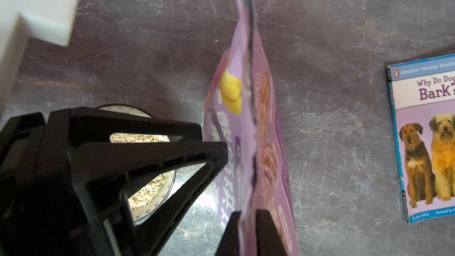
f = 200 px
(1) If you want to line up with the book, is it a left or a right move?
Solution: right
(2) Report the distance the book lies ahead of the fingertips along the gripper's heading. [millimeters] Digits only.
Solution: 201
